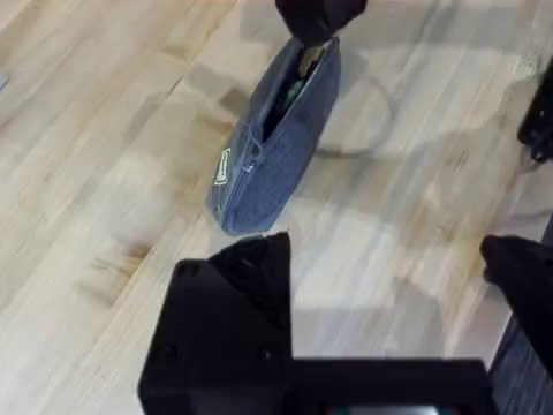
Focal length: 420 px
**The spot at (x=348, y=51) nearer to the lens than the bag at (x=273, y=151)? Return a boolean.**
false

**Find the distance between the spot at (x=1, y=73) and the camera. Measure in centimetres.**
~50.0 centimetres

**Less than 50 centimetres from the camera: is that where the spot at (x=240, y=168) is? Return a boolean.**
true

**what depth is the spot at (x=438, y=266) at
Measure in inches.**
~17.2 inches

